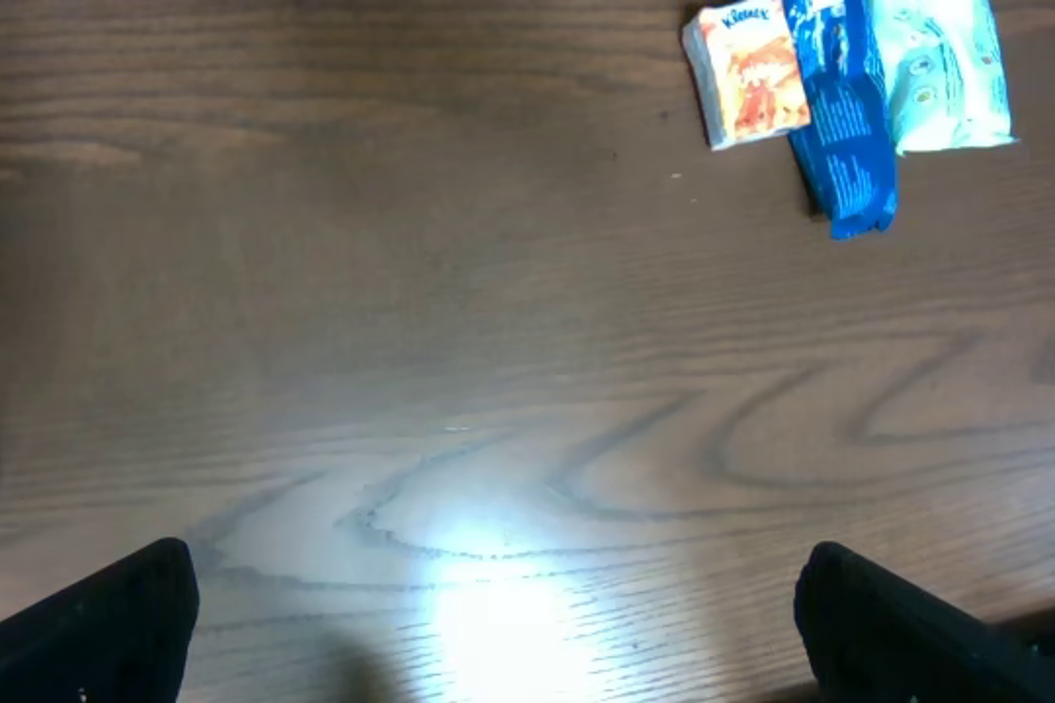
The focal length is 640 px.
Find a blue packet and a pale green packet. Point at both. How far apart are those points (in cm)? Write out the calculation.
Blue packet: pixel (843, 147), depth ≈ 36.4 cm
Pale green packet: pixel (938, 41), depth ≈ 37.2 cm
Difference across the image ≈ 9.0 cm
Depth difference = 37.2 − 36.4 = 0.8 cm
Straight-line distance = √(difference across the image² + depth difference²) = √(9.0² + 0.8²) = 9.0 cm
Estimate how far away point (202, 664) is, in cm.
34.4
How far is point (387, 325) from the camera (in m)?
0.353
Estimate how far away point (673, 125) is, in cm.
37.5
